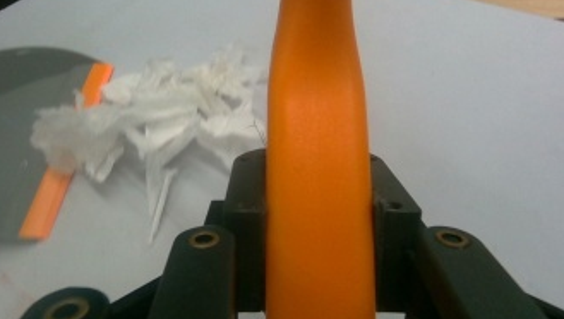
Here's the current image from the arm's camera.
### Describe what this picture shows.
A dark gripper is around a smooth orange handle-like object above a pale surface, with crumpled white paper or tissue and a gray object with an orange edge on the left.

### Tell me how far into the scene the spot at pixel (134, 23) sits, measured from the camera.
~37.7 cm.

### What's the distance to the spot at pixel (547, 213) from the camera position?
~19.8 cm.

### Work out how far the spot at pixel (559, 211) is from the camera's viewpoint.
~19.8 cm.

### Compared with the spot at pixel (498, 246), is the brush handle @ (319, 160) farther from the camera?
No.

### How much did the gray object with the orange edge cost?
Can't tell from the photo.

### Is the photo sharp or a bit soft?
The photo is a bit soft and grainy, without much fine detail.

